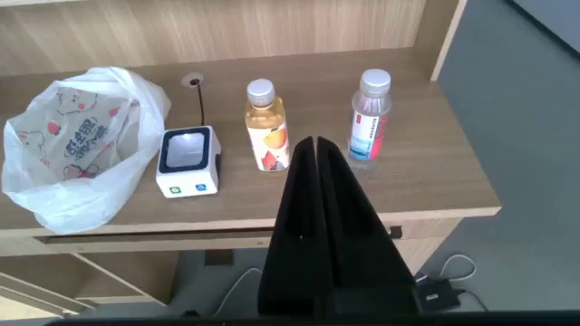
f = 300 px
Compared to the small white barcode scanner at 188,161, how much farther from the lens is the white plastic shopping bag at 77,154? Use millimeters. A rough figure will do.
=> It's 89 mm farther away.
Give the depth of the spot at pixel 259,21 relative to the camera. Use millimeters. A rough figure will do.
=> The spot at pixel 259,21 sits about 693 mm away.
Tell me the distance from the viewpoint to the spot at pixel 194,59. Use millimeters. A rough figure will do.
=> Somewhere near 767 mm.
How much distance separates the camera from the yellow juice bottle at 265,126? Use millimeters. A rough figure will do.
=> About 444 mm.
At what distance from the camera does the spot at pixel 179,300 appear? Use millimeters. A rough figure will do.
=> 1076 mm, roughly.
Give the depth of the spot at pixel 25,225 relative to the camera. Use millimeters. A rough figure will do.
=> Roughly 512 mm.
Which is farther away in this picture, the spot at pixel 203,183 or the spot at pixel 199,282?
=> The spot at pixel 199,282 sits farther back.
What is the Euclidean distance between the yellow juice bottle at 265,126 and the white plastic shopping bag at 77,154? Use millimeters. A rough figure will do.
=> I get 422 mm.
